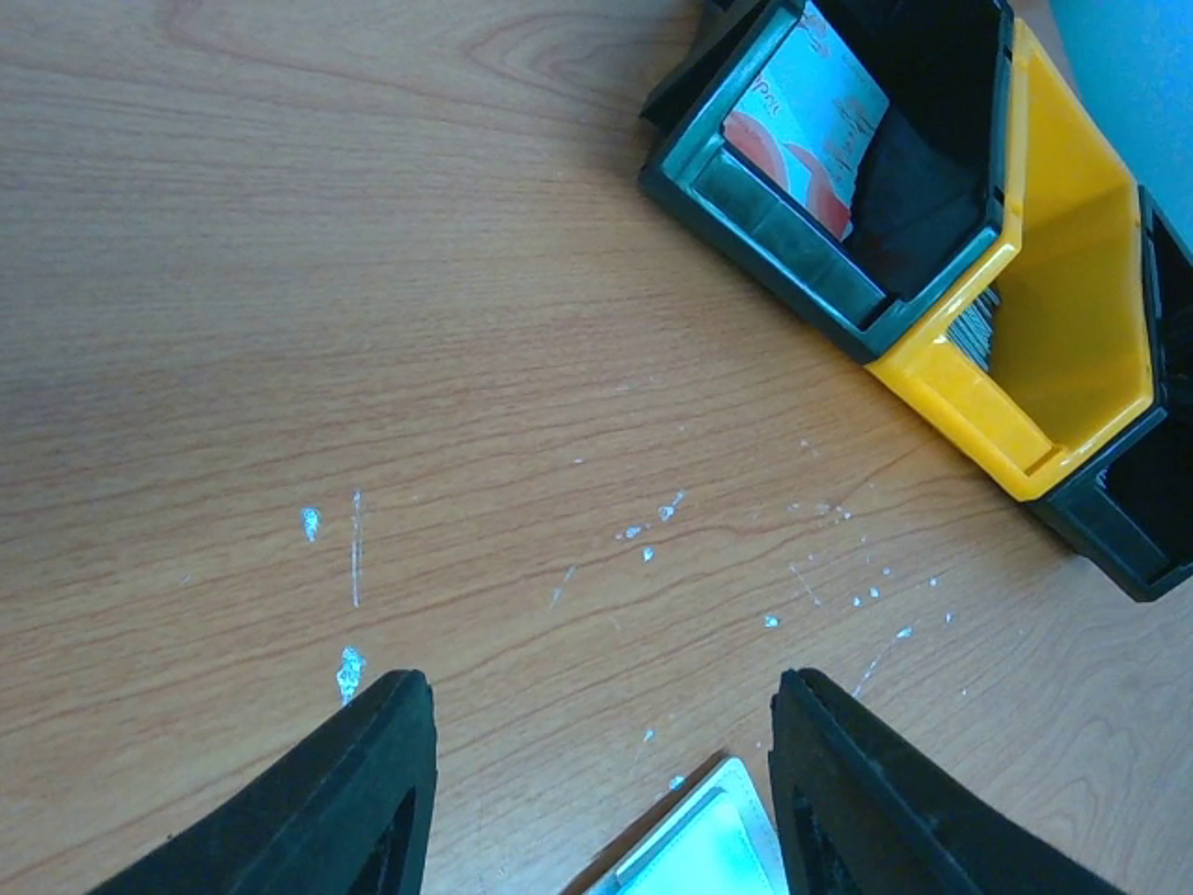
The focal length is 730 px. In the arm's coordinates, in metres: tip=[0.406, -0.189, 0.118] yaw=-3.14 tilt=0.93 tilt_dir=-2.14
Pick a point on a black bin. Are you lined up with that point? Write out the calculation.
Black bin: pixel (938, 55)
Spot straight below the gripper: (350, 700)
Offset right in the image: about 0.230 m
Offset up in the image: about 0.287 m
Image right, in the arm's axes = (cos(yaw), sin(yaw)) = (cos(-3.14), sin(-3.14)) = (-1.000, -0.002)
Image up, in the arm's axes = (-sin(yaw), cos(yaw)) = (0.002, -1.000)
Move = offset right * image right + offset up * image up = 0.230 * (-1.000, -0.002) + 0.287 * (0.002, -1.000) = (-0.229, -0.287) m
New position = tip + move = (0.406, -0.189) + (-0.229, -0.287) = (0.177, -0.476) m
Length of the move = sqrt((-0.229)^2 + (-0.287)^2) = 0.367 m
Lined up (within 0.02 m)? 0.367 >= 0.02, so no
